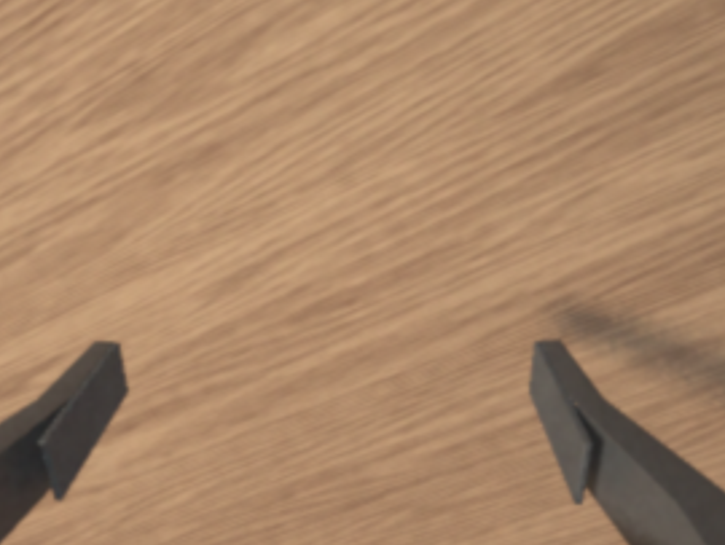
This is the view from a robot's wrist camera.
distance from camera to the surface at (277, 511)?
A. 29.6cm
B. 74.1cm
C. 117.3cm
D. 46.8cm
A
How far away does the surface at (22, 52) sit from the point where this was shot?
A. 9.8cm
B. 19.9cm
B
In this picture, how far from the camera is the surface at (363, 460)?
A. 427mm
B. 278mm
B
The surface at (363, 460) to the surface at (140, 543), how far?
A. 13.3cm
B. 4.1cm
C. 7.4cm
A
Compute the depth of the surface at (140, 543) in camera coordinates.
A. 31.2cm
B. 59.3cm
A
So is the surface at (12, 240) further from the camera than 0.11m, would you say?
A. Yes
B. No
A
